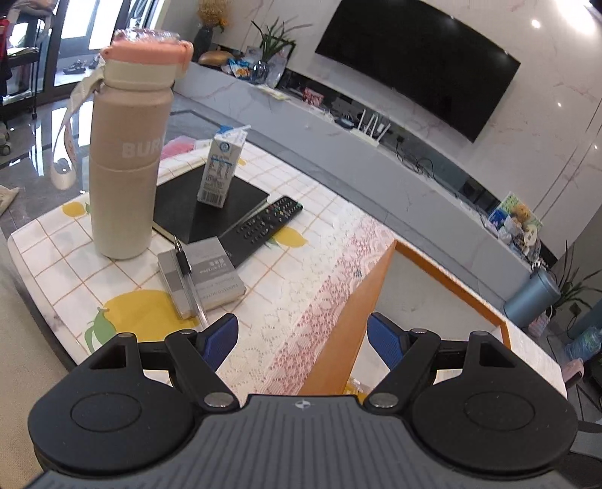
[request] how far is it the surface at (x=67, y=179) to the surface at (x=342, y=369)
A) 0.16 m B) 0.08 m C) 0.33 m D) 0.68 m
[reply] C
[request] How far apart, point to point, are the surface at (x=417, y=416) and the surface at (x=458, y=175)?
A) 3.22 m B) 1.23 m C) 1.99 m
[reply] C
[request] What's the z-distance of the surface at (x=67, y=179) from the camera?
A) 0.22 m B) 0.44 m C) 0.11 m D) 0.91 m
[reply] A
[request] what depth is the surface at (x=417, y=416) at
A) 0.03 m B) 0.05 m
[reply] B
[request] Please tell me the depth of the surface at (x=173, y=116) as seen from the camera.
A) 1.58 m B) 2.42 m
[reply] A
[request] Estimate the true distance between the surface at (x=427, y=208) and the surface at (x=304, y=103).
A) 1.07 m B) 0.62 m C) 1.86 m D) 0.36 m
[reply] A
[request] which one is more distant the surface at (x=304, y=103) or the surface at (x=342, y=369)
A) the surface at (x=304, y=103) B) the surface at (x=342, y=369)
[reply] A
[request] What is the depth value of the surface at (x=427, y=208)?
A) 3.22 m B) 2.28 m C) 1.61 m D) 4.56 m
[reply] C
